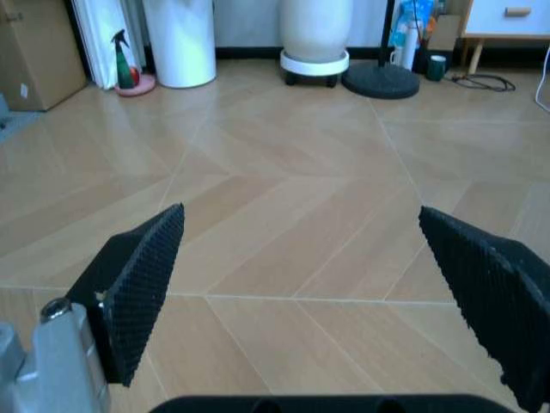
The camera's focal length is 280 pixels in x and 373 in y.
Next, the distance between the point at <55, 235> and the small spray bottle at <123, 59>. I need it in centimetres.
94.3 centimeters
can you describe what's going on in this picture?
two black gripper fingers are held open over a wood-look floor with a chevron pattern. along the back there's a cardboard box, a spray bottle, a white cylinder, a pale rounded container on a wheeled stand, a black round base with a pole and part of a white cabinet with wooden legs. nothing is between the fingers except bare floor.
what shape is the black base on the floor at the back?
it's round, like a flat disc.
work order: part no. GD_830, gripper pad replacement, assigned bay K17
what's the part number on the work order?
GD_830
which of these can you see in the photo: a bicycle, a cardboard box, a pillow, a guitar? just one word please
box
